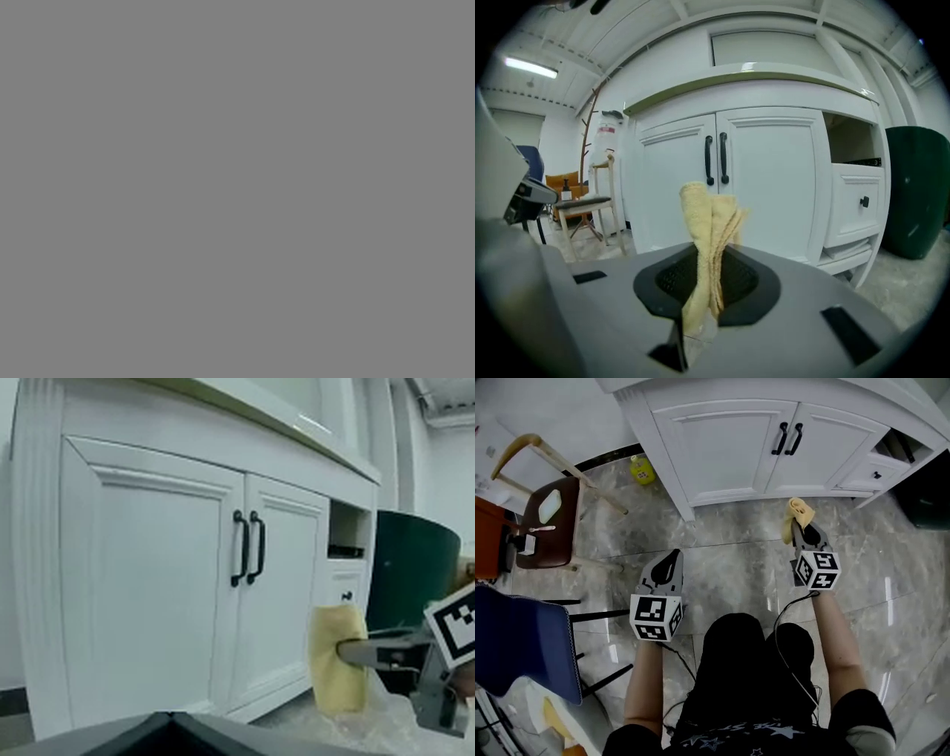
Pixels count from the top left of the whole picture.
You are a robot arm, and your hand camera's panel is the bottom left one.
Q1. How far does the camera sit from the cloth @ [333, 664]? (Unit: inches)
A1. 14.1

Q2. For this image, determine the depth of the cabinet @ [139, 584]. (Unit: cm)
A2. 32.7

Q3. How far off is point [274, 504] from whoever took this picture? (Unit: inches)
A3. 19.8

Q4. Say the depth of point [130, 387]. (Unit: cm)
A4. 28.3

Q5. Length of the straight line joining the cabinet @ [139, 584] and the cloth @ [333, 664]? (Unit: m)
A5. 0.282

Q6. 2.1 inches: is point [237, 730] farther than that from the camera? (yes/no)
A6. yes

